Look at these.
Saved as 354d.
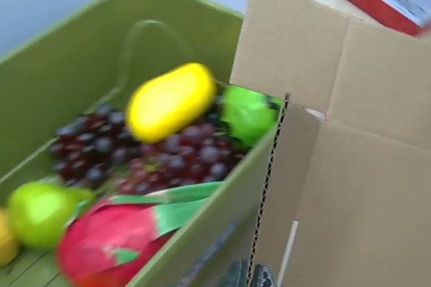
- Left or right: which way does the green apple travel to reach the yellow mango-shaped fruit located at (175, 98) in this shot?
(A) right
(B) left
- (A) right
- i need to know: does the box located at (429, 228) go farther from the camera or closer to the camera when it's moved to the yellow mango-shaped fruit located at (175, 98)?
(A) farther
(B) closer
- (A) farther
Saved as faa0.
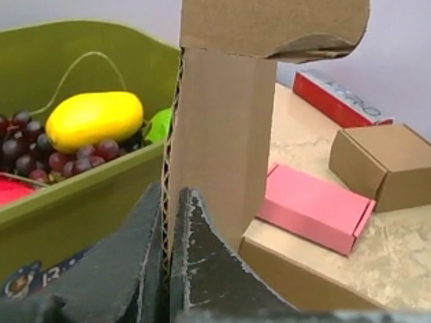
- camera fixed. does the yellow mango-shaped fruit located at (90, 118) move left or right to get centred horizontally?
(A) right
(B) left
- (A) right
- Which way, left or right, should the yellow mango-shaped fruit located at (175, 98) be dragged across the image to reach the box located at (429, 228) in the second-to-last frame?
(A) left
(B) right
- (B) right
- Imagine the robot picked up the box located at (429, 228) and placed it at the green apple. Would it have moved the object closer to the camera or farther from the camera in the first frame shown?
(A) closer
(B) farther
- (B) farther
